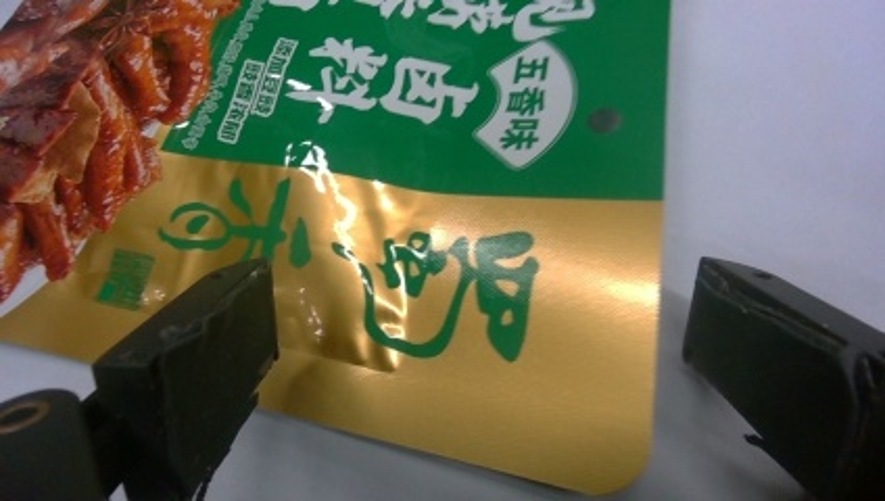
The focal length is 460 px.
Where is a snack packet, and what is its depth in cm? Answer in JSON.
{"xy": [439, 209], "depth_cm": 11.0}
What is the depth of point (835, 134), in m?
0.114
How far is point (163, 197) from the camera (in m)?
0.123
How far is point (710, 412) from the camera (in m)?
0.093
